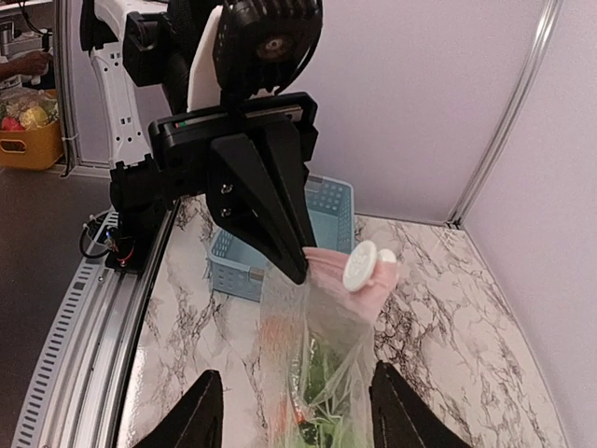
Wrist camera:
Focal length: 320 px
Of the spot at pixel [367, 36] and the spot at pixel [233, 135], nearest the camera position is the spot at pixel [233, 135].
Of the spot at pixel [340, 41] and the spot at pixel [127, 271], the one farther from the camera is the spot at pixel [340, 41].
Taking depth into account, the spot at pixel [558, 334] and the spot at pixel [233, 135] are 26.5 inches apart.
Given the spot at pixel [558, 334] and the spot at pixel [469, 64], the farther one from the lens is the spot at pixel [469, 64].
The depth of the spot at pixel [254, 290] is 18.1 inches.
